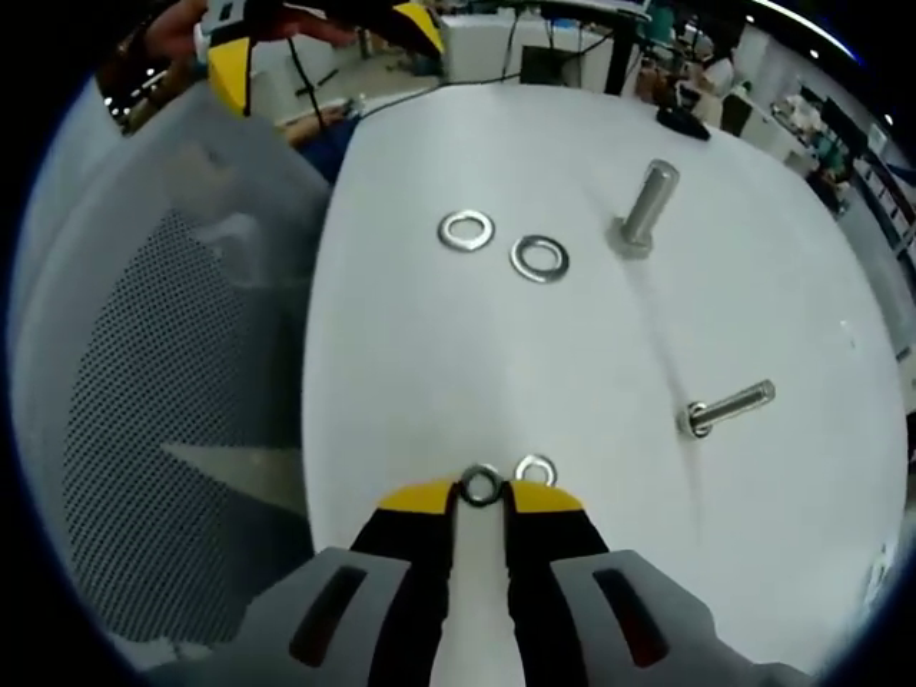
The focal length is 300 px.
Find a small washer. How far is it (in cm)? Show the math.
Position in the image: (460, 244)
Edges: (438, 230), (494, 230)
Span in the image = 494 - 438 = 56 px
True span ~ 3.5 cm
Depth = focal length * true span / span in the image = 300 * 3.5 / 56 = 18.8 cm
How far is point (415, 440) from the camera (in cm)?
13.3
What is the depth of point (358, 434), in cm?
13.5
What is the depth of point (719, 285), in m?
0.164
